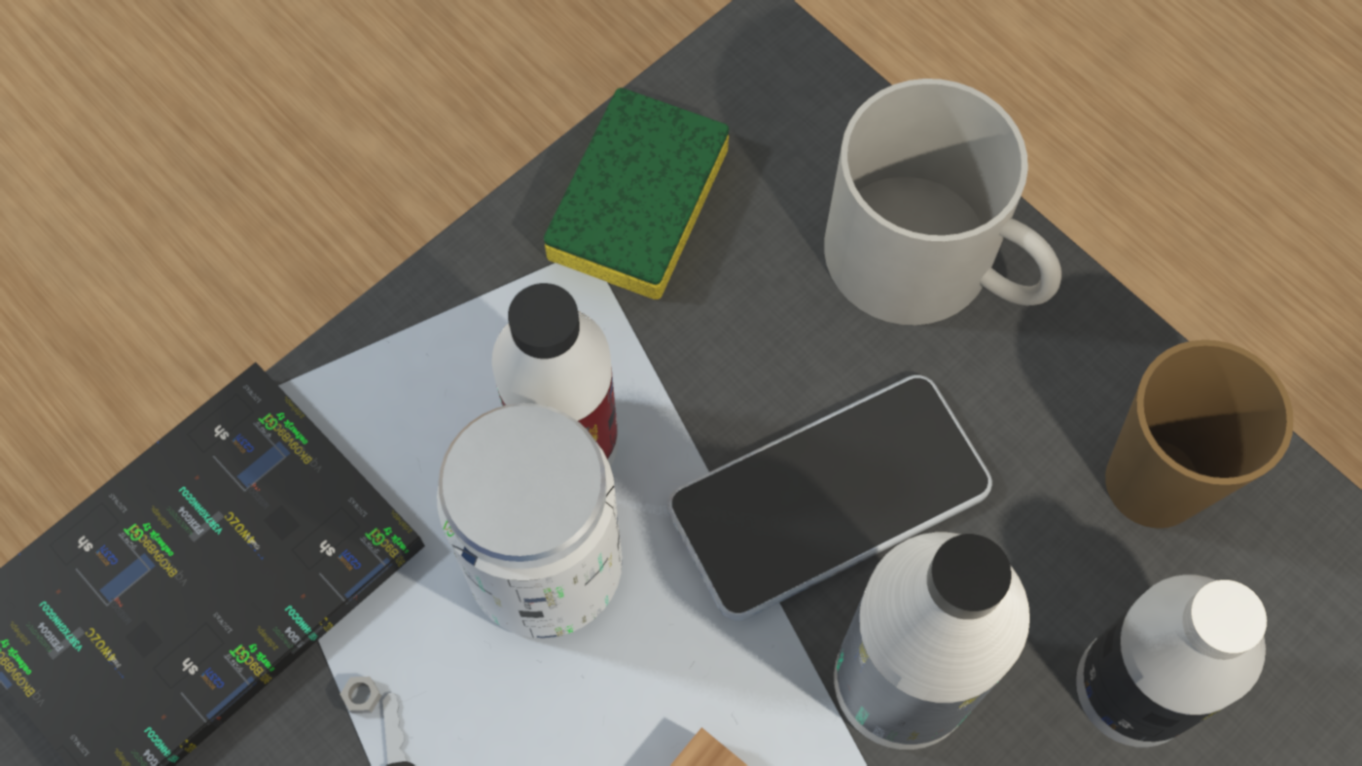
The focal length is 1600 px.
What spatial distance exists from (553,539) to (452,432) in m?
0.176

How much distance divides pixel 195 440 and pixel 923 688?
39.1 cm

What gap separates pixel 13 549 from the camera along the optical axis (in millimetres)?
1461

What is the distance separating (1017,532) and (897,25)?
0.981 meters

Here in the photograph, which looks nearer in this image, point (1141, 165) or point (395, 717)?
point (395, 717)

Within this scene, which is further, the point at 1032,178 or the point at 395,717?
the point at 1032,178

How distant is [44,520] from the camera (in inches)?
57.92

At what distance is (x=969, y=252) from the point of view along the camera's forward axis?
2.558 feet

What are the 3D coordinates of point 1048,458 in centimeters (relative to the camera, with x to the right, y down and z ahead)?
(18.8, 3.9, 82.3)

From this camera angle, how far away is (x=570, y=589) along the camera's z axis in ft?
2.339

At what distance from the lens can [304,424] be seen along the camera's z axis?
810mm

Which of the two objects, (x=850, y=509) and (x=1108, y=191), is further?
(x=1108, y=191)

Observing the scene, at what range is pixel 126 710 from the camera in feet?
2.479

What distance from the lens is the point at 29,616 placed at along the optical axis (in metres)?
0.772

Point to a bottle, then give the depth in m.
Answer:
(1172, 659), 0.669 m

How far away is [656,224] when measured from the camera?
0.846m

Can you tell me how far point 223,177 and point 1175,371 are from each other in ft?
3.658

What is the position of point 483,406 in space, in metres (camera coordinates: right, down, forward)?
(-0.102, 0.012, 0.831)
